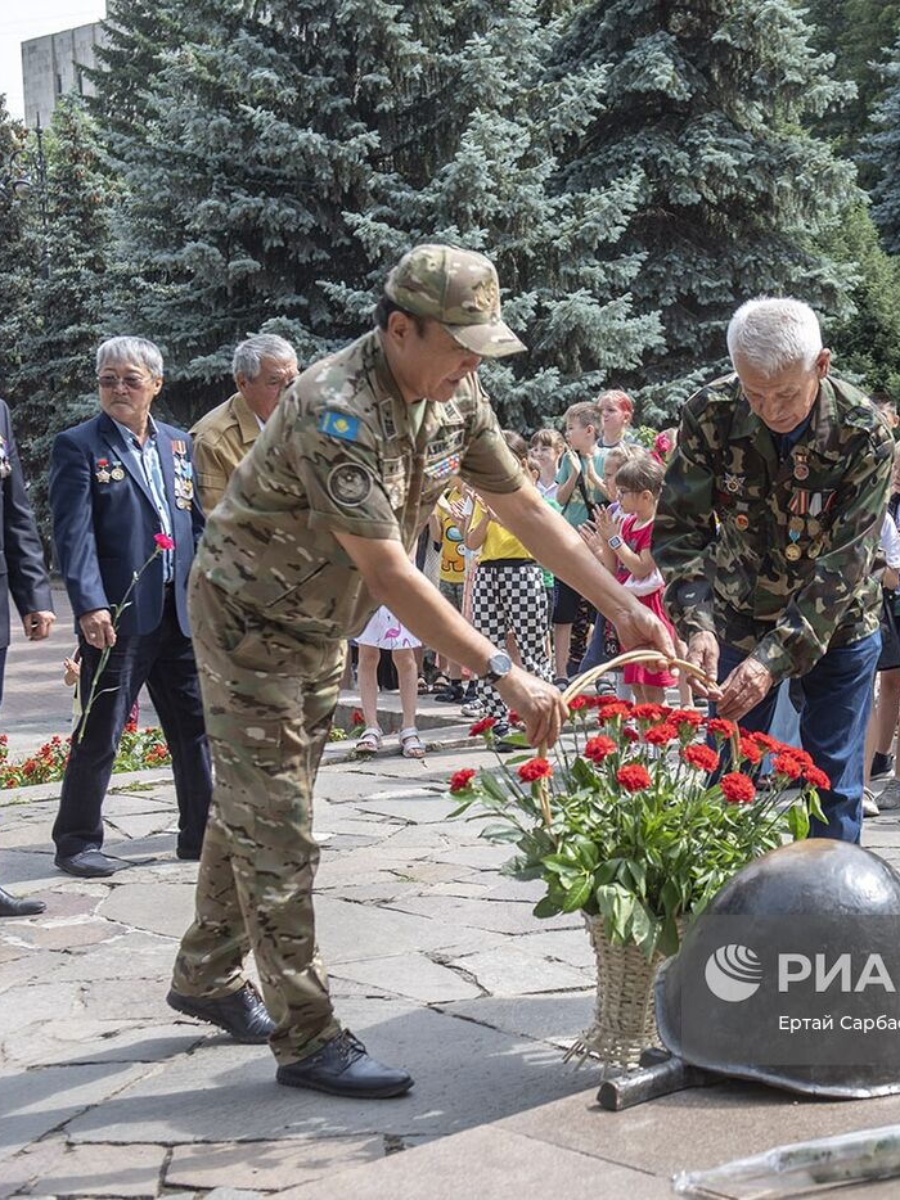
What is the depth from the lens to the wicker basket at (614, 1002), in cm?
402.3
